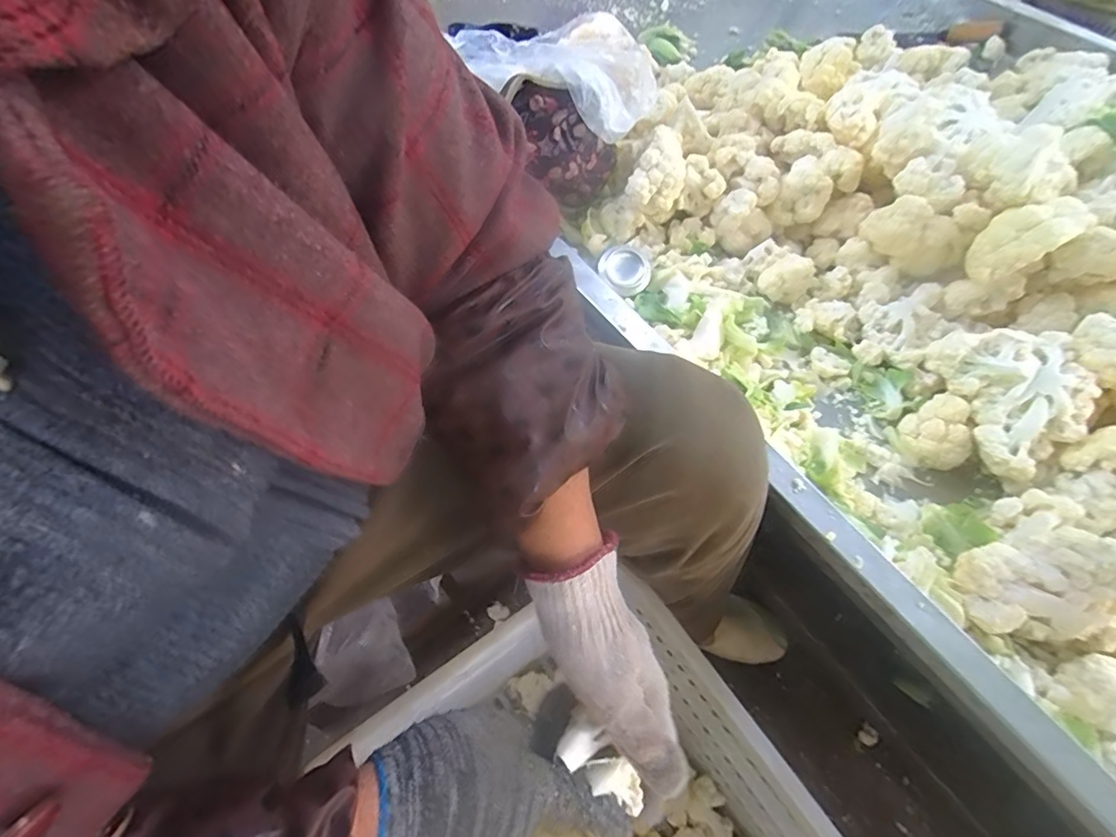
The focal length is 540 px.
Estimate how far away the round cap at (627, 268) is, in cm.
68.2
